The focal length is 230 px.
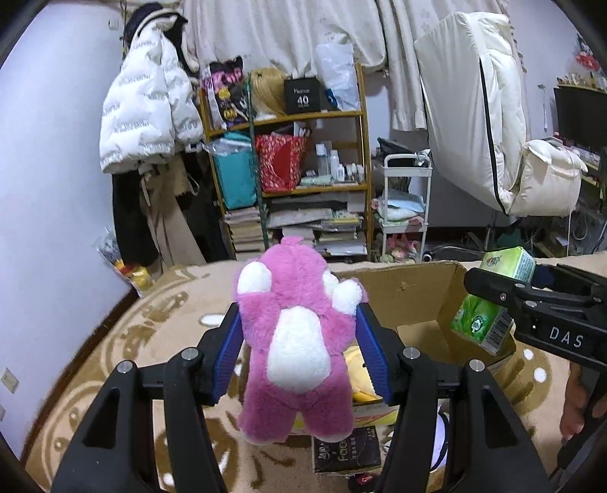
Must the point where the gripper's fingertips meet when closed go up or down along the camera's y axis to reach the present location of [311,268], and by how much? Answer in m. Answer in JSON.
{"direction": "up", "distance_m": 0.024}

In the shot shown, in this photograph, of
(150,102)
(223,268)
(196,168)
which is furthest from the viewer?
(196,168)

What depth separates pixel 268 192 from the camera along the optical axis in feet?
3.264

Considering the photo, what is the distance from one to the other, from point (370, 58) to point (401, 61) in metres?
0.146

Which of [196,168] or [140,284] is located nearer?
[140,284]

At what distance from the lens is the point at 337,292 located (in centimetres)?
11.6

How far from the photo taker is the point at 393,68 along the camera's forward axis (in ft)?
2.592

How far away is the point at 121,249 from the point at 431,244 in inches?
65.11

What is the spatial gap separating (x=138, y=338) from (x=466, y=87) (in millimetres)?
1075

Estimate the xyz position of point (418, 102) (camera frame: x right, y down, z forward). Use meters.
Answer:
(0.525, -0.647, 0.799)

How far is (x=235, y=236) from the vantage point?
1085 mm

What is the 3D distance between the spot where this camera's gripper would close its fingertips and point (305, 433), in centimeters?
16.3

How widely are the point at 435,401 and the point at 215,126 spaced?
3.574ft

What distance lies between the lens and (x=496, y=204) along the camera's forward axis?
55.7 cm

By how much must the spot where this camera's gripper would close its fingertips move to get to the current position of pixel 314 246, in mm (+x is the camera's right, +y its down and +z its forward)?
(69, -39, 996)

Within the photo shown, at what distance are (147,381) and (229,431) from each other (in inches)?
8.26

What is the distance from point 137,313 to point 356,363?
1.480 ft

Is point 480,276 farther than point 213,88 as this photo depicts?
No

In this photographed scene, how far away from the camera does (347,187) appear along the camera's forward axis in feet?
3.192

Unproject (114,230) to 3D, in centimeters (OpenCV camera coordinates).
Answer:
(-91.3, -8.4, 87.7)

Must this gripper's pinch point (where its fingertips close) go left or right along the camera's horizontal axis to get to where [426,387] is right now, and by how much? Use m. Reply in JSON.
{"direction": "right", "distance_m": 0.039}

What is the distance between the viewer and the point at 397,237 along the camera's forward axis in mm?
1181

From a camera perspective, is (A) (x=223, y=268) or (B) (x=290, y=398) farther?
(A) (x=223, y=268)

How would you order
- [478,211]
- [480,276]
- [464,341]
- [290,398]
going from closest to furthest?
[290,398], [480,276], [464,341], [478,211]

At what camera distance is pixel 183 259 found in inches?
41.38

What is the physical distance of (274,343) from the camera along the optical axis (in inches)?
3.97

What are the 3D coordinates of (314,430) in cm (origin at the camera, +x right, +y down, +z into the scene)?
(0.7, 9.4, 9.3)
